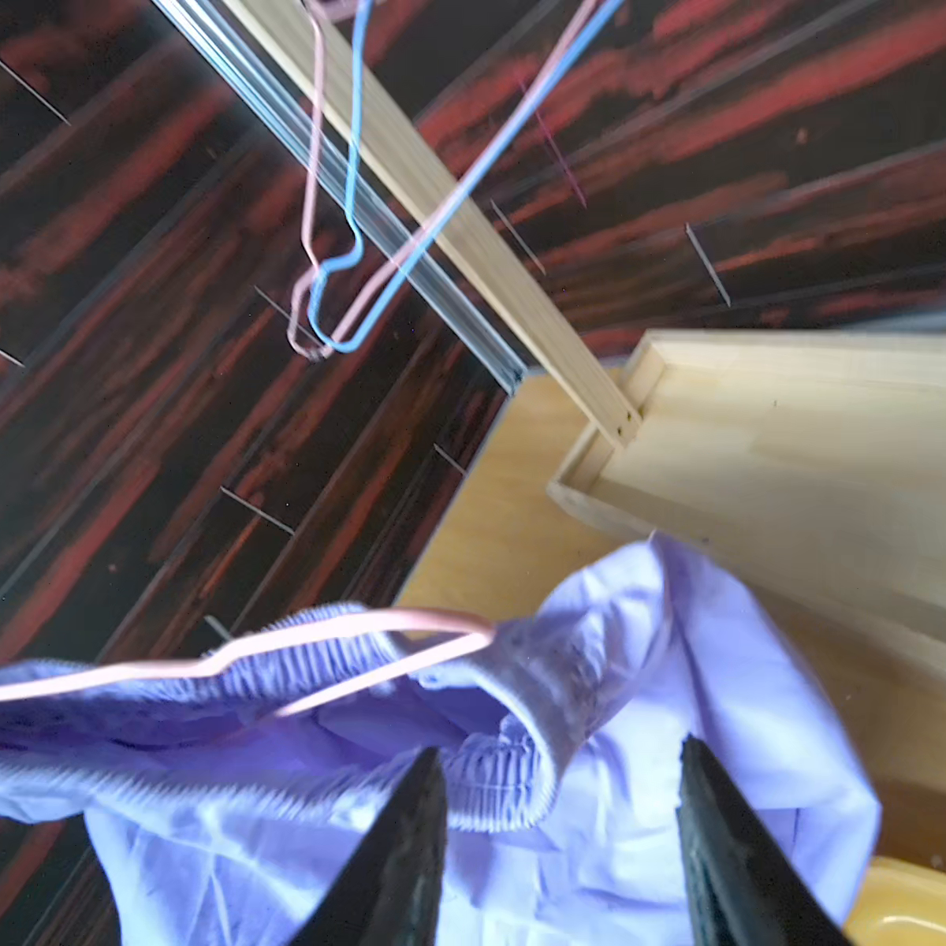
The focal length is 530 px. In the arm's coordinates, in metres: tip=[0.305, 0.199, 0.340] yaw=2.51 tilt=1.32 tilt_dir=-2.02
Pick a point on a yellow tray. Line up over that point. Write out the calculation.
Yellow tray: pixel (919, 908)
Where the gripper would land: below the picture
Error right in the picture ≈ 0.015 m
Error up in the picture ≈ 0.017 m
Picture right, in the arm's axes = (cos(yaw), sin(yaw)) = (cos(2.51), sin(2.51)) = (-0.807, 0.590)
Picture up, in the arm's axes = (-sin(yaw), cos(yaw)) = (-0.590, -0.807)
Move = error right * picture right + error up * picture up = 0.015 * (-0.807, 0.590) + 0.017 * (-0.590, -0.807) = (-0.022, -0.005) m
New position = tip + move = (0.305, 0.199) + (-0.022, -0.005) = (0.283, 0.194) m
Distance to move = sqrt((-0.022)^2 + (-0.005)^2) = 0.023 m
Lined up to begin with (within 0.02 m)? 0.023 >= 0.02, so no
